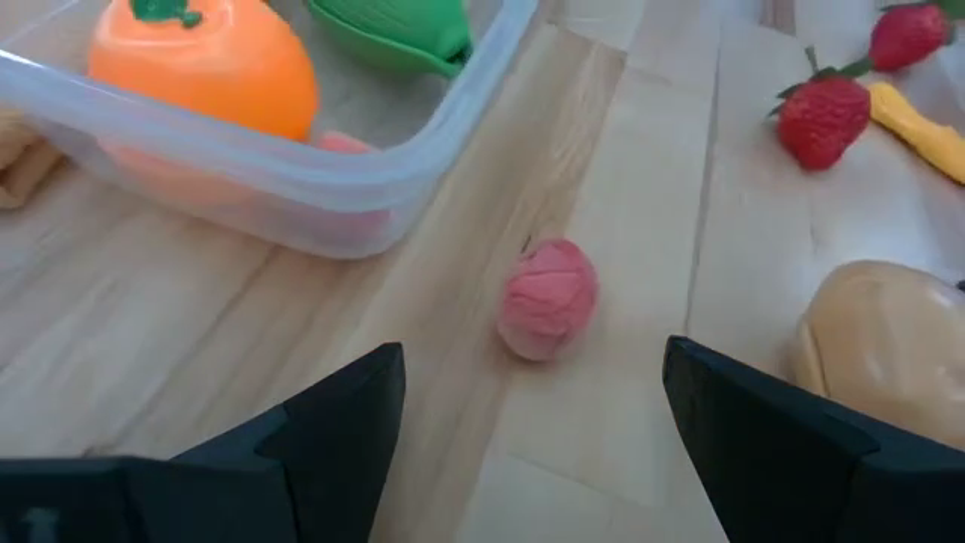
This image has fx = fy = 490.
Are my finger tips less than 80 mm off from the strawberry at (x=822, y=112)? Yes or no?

No.

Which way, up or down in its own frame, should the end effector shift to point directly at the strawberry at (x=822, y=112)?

Up.

